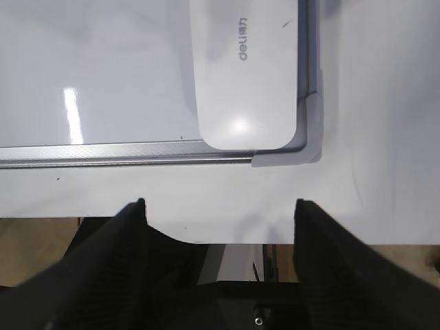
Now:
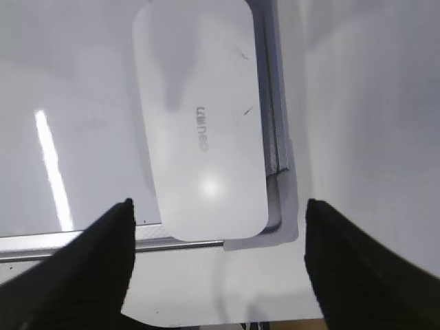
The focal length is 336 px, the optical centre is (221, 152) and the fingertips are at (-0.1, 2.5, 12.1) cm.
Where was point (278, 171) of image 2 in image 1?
[307, 94]
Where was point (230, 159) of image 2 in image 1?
[266, 70]
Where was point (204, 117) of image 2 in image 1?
[246, 28]
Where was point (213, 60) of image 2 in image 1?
out of view
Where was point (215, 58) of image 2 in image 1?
out of view
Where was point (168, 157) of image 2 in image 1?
[211, 65]
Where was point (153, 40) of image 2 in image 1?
out of view
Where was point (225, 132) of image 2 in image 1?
[264, 43]
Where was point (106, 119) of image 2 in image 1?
[155, 39]
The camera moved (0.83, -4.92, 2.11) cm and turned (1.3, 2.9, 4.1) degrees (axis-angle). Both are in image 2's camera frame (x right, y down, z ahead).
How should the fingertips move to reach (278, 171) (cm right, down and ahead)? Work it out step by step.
Same point in image 1: (307, 94)
Lens distortion: small
Corrected for the turn = (307, 94) rotated by (-1.3, -2.9, -4.1) degrees = (285, 97)
Shift in y = 97 − 171 = -74 px
Pixels from centre = 97 − 152 = -55 px
Depth = (focal length × move down − pixels from centre × move ahead) ÷ shift = (336 × (-4.92) − (-55) × 2.11) ÷ (-74) = (-1653.12 − (-116.05)) ÷ (-74) = -1537.07 ÷ (-74) = 20.8 cm
Right of the camera = (x − centre x) × depth ÷ focal length = (278 − 221) × 20.8 ÷ 336 = 3.5 cm
Down from the camera = (y − centre y) × depth ÷ focal length = (171 − 152) × 20.8 ÷ 336 = 1.2 cm
From the fingertips = (right, down, depth) − fingertips = (3.5, 1.2, 20.8) − (-0.1, 2.5, 12.1) = (3.6, -1.3, 8.7) cm
Between the fingers? no
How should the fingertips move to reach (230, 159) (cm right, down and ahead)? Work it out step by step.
Same point in image 1: (266, 70)
Lens distortion: small
Corrected for the turn = (266, 70) rotated by (-1.3, -2.9, -4.1) degrees = (243, 76)
Shift in y = 76 − 159 = -83 px
Pixels from centre = 76 − 152 = -76 px
Depth = (focal length × move down − pixels from centre × move ahead) ÷ shift = (336 × (-4.92) − (-76) × 2.11) ÷ (-83) = (-1653.12 − (-160.36)) ÷ (-83) = -1492.76 ÷ (-83) = 18.0 cm
Right of the camera = (x − centre x) × depth ÷ focal length = (230 − 221) × 18.0 ÷ 336 = 0.5 cm
Down from the camera = (y − centre y) × depth ÷ focal length = (159 − 152) × 18.0 ÷ 336 = 0.4 cm
From the fingertips = (right, down, depth) − fingertips = (0.5, 0.4, 18.0) − (-0.1, 2.5, 12.1) = (0.6, -2.1, 5.9) cm
Between the fingers? no
